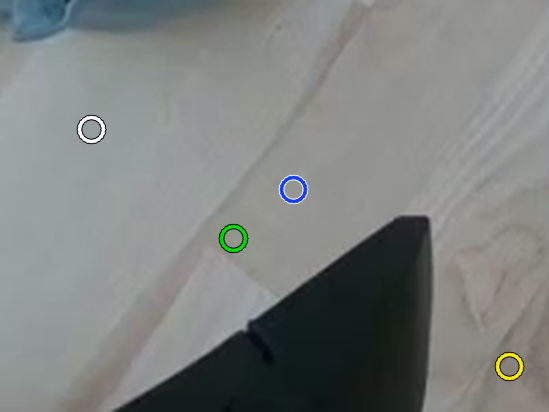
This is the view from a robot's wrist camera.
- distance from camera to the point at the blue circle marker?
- 288 millimeters
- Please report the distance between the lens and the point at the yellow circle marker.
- 261 millimeters
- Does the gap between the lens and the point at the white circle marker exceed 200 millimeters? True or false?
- true
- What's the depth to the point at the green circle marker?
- 297 millimeters
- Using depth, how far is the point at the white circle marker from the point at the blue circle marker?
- 75 millimeters
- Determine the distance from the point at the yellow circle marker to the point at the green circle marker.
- 96 millimeters
